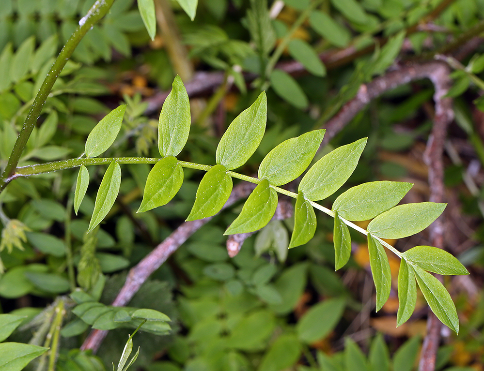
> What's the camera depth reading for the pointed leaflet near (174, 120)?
195 mm.
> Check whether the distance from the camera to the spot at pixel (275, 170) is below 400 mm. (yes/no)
Yes.
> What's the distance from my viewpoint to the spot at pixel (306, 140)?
194 mm.
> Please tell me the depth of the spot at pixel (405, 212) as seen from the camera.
196 mm.
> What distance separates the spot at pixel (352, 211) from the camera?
196 mm.
